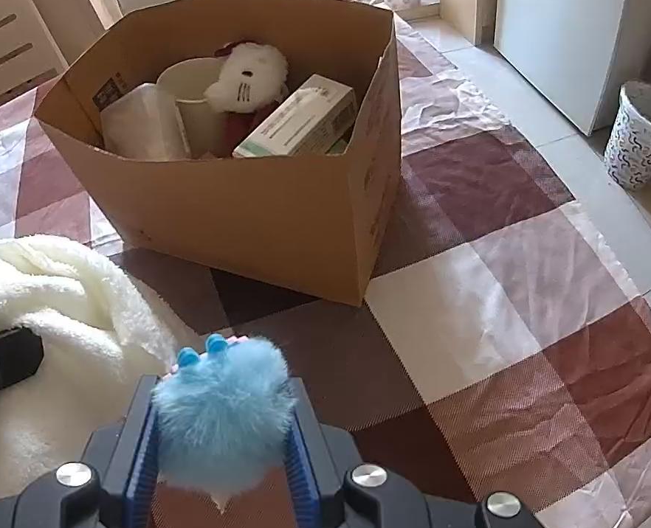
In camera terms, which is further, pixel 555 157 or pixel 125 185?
pixel 555 157

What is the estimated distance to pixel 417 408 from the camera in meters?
0.300

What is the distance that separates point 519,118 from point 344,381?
4.787ft

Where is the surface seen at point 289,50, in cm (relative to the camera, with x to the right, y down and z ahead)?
(-2.2, -17.1, 33.6)

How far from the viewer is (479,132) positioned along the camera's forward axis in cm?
42.7

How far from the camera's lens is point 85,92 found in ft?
0.986

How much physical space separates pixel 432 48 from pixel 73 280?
1.645 ft

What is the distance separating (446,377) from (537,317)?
90mm

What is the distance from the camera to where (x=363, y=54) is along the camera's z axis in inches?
12.18

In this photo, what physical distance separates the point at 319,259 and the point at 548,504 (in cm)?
23.7

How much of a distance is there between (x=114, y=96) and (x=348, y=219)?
0.764 ft

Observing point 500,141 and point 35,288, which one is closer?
point 35,288

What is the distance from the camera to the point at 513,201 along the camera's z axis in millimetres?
382

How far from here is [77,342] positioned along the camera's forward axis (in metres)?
0.141

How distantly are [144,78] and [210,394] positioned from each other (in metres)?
0.351

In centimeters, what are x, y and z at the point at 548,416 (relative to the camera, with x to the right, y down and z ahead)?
(16.6, 10.5, 28.6)

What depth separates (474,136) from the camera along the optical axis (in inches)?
16.72

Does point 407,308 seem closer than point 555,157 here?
Yes

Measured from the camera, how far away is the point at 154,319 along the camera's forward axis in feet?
0.581

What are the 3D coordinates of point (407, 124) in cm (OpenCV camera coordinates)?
(8.6, -13.7, 43.7)

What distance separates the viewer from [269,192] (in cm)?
24.0

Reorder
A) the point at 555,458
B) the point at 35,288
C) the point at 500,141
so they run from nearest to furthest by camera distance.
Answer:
the point at 35,288 → the point at 555,458 → the point at 500,141

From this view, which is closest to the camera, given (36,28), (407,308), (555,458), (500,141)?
(555,458)
